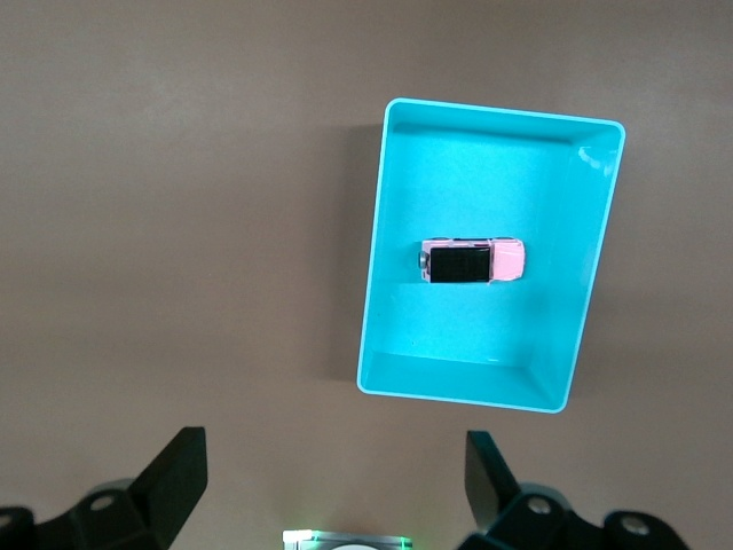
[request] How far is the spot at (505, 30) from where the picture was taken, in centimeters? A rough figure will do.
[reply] 50 centimeters
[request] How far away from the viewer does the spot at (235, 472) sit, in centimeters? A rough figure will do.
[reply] 64 centimeters
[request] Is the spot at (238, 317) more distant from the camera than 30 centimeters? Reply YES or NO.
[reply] YES
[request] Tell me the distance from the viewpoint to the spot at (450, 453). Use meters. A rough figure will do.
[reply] 0.62 meters
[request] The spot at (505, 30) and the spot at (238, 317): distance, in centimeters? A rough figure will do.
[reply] 48 centimeters
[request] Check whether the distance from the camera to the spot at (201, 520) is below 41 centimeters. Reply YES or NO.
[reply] NO
